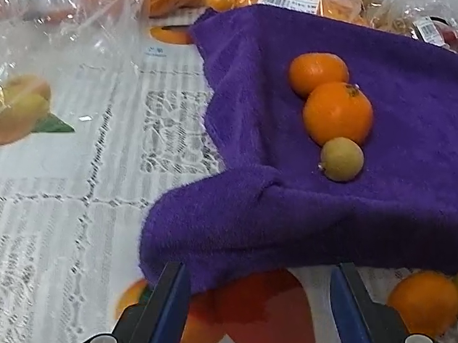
Input: When you look at this photo, can you tell me which of the two, the small tan fruit at pixel (340, 163) or the purple towel at pixel (436, 155), is positioned farther away from the camera that took it?
Output: purple towel
Input: How far should the jaws open to grab the small tan fruit at pixel (340, 163) in cm? Leave out the unit.
Output: 2.4
Input: depth of the orange at pixel (336, 107)
Measure in cm. Leave out the unit.
Output: 21.2
